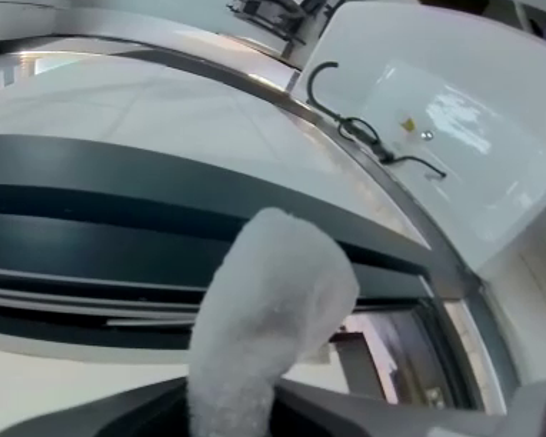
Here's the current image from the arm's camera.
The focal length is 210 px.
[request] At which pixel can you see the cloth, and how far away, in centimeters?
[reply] column 272, row 323, 8 centimeters
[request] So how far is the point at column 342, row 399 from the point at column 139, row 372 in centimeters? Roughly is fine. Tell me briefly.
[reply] roughly 15 centimeters
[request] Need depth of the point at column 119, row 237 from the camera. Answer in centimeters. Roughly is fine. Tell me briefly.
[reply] 10 centimeters.
